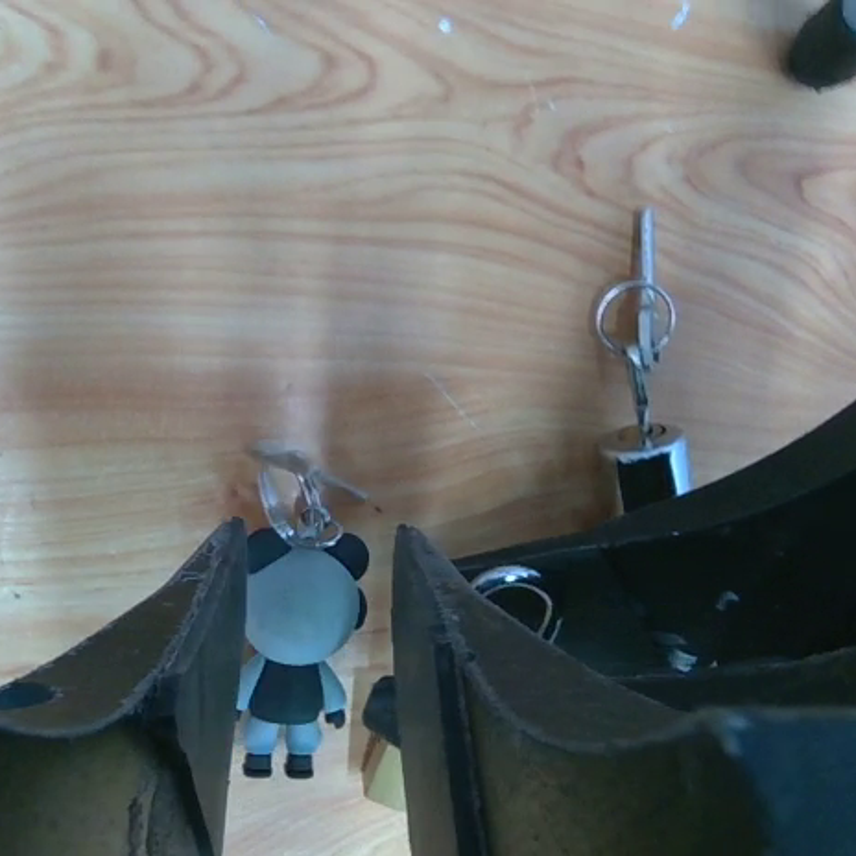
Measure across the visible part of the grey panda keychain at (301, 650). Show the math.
Actual size ~ 7.1 cm
Edges: (293, 776), (314, 465)
Apparent size = sqrt((314 - 293)**2 + (776 - 465)**2) = 312 px
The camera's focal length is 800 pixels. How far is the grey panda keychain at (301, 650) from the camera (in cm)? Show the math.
Distance = focal length * actual size / apparent size = 800 * 7.1 / 312 = 18.2 cm
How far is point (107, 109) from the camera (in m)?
0.157
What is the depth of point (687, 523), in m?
0.156
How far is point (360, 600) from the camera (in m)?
0.184
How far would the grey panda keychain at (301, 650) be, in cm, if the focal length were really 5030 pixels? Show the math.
Distance = focal length * actual size / apparent size = 5030 * 7.1 / 312 = 114.5 cm
